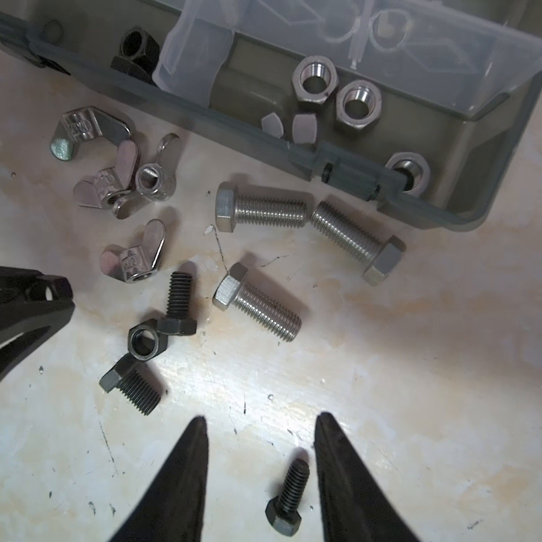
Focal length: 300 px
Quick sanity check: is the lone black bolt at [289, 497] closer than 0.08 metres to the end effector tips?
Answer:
no
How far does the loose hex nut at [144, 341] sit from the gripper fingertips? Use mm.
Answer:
123
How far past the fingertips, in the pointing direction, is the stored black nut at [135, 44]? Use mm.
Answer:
161
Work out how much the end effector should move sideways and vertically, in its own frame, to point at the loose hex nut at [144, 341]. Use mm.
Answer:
77 left, then 39 down
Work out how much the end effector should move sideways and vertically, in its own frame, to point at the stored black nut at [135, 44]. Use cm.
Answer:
8.1 left, then 11.7 up
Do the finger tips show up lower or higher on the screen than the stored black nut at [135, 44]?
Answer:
lower
